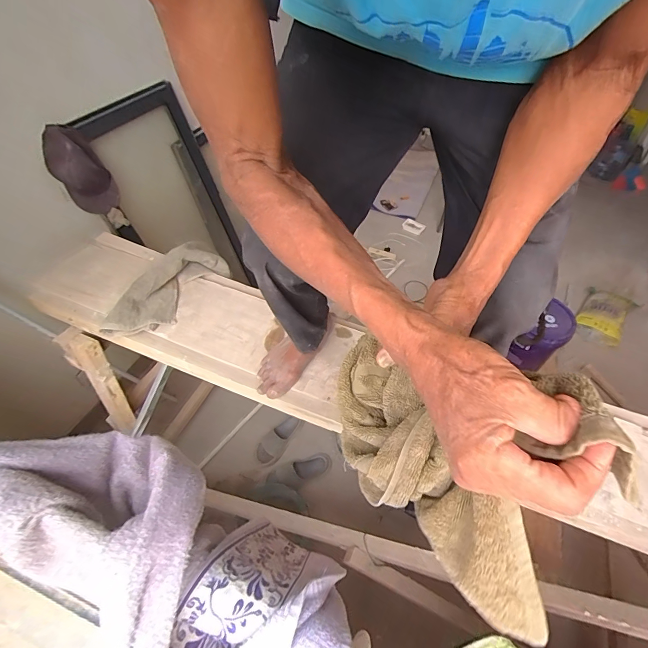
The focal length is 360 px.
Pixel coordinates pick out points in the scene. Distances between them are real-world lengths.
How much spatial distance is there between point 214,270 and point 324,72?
0.74m

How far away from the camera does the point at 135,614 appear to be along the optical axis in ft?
1.14

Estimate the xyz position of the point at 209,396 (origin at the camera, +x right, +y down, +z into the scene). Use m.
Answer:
(-0.523, 0.327, 1.773)

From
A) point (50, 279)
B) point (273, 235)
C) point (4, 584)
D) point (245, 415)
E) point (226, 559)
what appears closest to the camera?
point (273, 235)

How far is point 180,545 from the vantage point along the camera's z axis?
1.251 feet

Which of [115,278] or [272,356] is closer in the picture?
[272,356]

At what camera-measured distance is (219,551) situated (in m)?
0.43

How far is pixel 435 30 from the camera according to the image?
0.714ft

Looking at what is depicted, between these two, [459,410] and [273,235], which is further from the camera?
[273,235]

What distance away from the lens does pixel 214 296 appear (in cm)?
98.5

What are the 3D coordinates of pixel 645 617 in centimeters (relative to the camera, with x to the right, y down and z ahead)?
(61.2, 55.3, 68.3)

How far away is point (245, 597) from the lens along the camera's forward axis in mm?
393

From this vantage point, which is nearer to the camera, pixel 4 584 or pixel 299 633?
pixel 299 633

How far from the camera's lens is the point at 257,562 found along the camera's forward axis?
45.1 cm

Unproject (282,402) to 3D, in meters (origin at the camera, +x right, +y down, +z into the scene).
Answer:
(-0.086, 0.167, 0.814)

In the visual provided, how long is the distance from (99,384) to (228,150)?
974 mm

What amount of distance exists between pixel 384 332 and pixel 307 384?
59.0cm

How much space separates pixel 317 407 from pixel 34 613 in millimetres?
575

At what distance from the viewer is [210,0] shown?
0.20 meters

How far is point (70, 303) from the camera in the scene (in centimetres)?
90.8

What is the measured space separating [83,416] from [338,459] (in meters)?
1.12

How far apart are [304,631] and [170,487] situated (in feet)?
0.65

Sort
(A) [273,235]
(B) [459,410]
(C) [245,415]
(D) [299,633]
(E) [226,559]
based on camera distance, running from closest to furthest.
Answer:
(B) [459,410] → (A) [273,235] → (D) [299,633] → (E) [226,559] → (C) [245,415]
